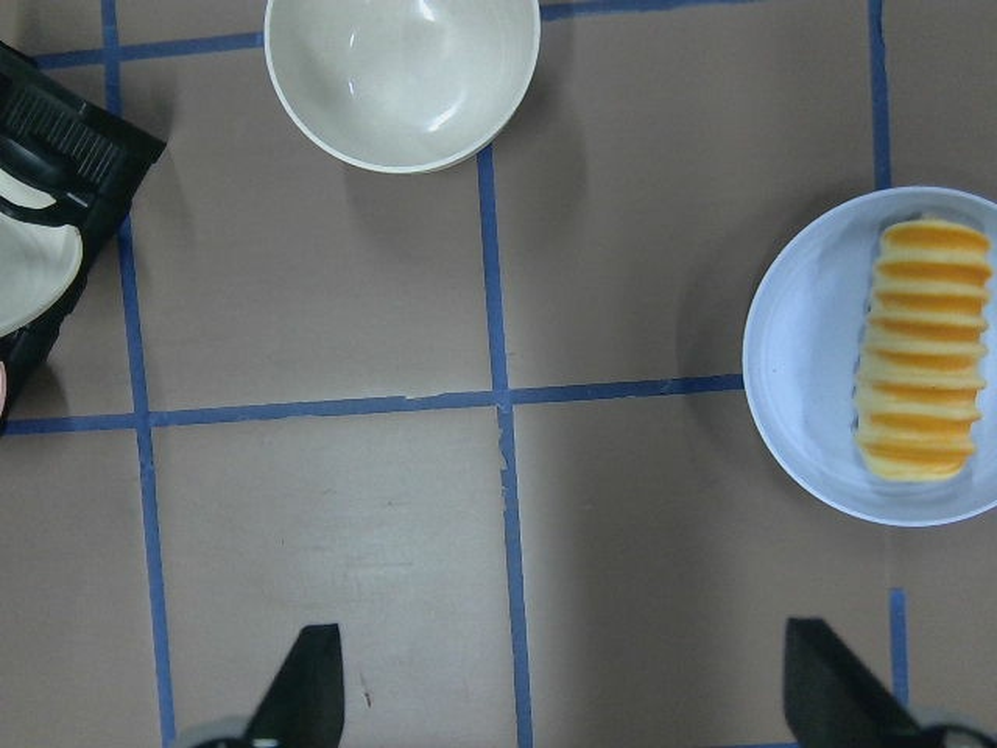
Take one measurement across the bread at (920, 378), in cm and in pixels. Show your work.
True span ≈ 14.9 cm
Endpoints: (906, 480), (943, 221)
Span in the image = √((943 − 906)² + (480 − 221)²) = 262 px
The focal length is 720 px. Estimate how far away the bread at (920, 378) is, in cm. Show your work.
Depth = focal length × true span / span in the image = 720 × 14.9 / 262 = 40.9 cm
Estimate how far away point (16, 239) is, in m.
0.448
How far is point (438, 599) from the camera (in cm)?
47.3
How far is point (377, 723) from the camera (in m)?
0.479
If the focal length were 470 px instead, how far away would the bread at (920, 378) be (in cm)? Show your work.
Depth = focal length × true span / span in the image = 470 × 14.9 / 262 = 26.7 cm
